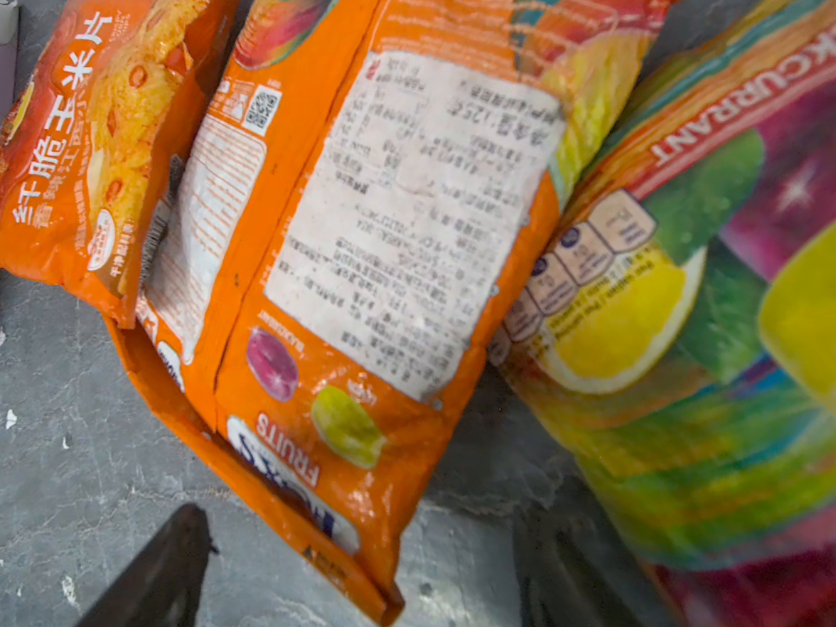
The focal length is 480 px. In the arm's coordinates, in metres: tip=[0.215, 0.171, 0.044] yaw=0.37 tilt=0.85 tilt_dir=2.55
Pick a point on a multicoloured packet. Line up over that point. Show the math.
Multicoloured packet: at (756, 337)
Where the gripper would land: (358, 527)
Gap right in the picture ≈ 0.067 m
Gap up in the picture ≈ 0.033 m
Picture right, in the arm's axes = (cos(yaw), sin(yaw)) = (cos(0.37), sin(0.37)) = (0.932, 0.362)
Picture up, in the arm's axes = (-sin(yaw), cos(yaw)) = (-0.362, 0.932)
Move = gap right × picture right + gap up × picture up = 0.067 × (0.932, 0.362) + 0.033 × (-0.362, 0.932) = (0.050, 0.055) m
New position = tip + move = (0.215, 0.171) + (0.050, 0.055) = (0.265, 0.226) m
Distance to move = √(0.050² + 0.055²) = 0.074 m
Lined up to begin with (within 0.02 m)? 0.074 ≥ 0.02, so no
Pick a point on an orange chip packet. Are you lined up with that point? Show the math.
Orange chip packet: at (97, 133)
Where the gripper would land: (358, 527)
Gap right in the picture ≈ -0.109 m
Gap up in the picture ≈ 0.107 m
Picture right, in the arm's axes = (cos(yaw), sin(yaw)) = (cos(0.37), sin(0.37)) = (0.932, 0.362)
Picture up, in the arm's axes = (-sin(yaw), cos(yaw)) = (-0.362, 0.932)
Move = gap right × picture right + gap up × picture up = -0.109 × (0.932, 0.362) + 0.107 × (-0.362, 0.932) = (-0.140, 0.060) m
New position = tip + move = (0.215, 0.171) + (-0.140, 0.060) = (0.075, 0.231) m
Distance to move = √((-0.140)² + 0.060²) = 0.152 m
Lined up (within 0.02 m)? 0.152 ≥ 0.02, so no
